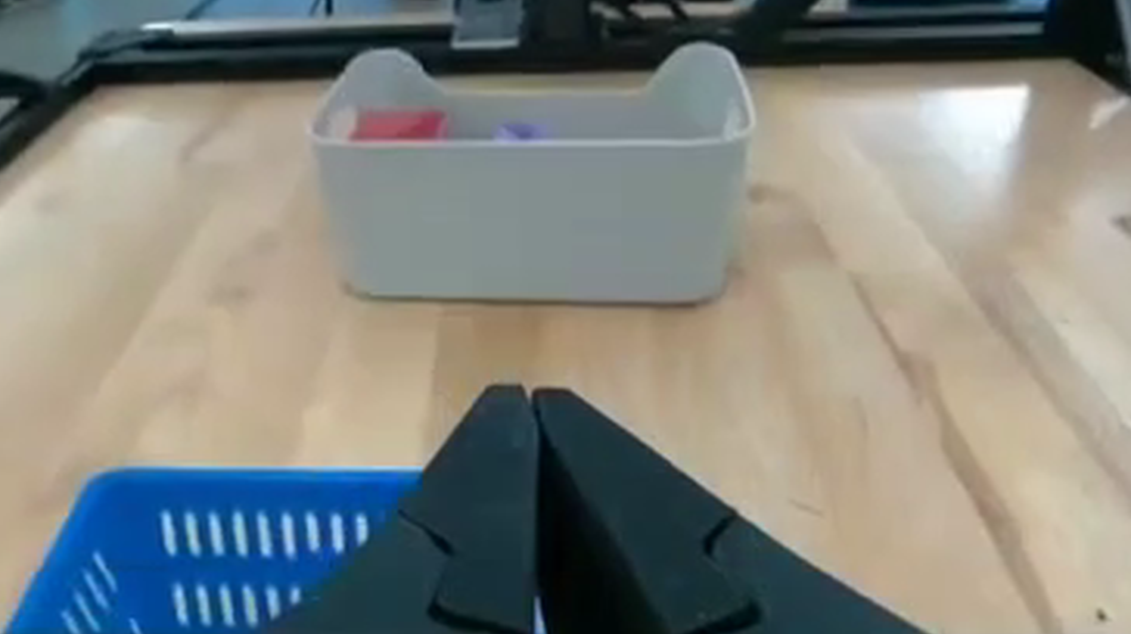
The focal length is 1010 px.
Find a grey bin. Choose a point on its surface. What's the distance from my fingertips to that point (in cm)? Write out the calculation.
Where the fingertips would meet: at (523, 421), depth ≈ 11.0 cm
Grey bin: at (535, 212), depth ≈ 43.8 cm
Forward = object depth - fingertip depth = 43.8 - 11.0 = 32.8 cm
Right of the fingertips ≈ 3.6 cm
Down from the fingertips ≈ -3.3 cm
Straight-line distance = √(forward² + right² + down²) = √(32.8² + 3.6² + (-3.3)²) = 33.2 cm
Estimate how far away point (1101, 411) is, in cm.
37.9
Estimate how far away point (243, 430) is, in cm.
40.5
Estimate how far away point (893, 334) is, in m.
0.43
